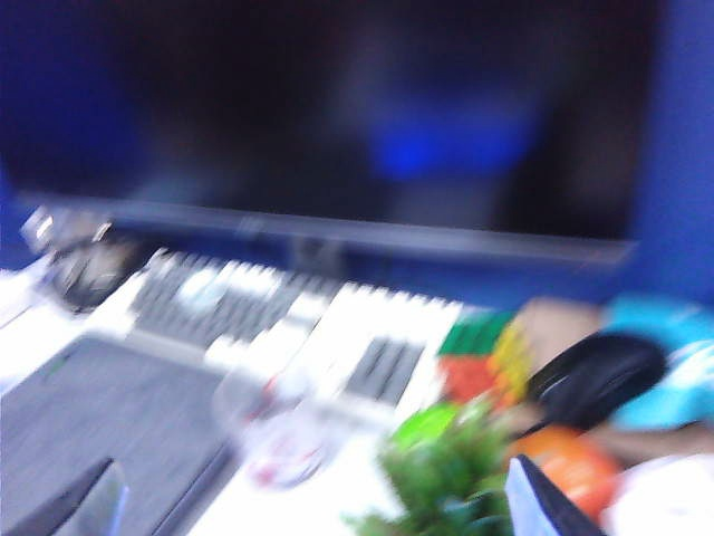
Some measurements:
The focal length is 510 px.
Find the depth of pixel (533, 474).
That's 8.9 cm.
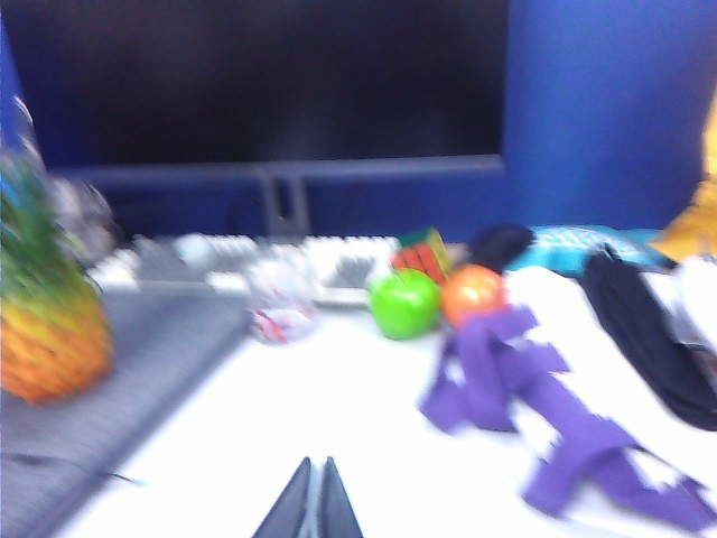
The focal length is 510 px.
Find the depth of pixel (459, 480).
That's 37.3 cm.
